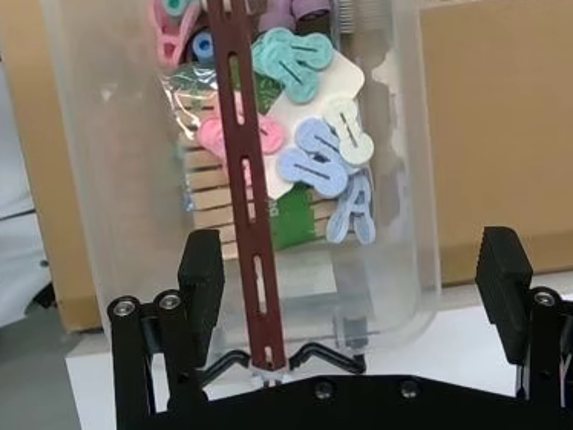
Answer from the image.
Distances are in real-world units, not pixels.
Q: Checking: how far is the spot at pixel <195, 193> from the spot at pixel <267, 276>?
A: 15.4 cm
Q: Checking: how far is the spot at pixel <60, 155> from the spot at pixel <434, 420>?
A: 44.1 cm
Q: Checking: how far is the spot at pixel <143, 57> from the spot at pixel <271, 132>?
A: 11.1 cm
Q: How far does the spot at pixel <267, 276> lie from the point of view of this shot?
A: 30.1 cm
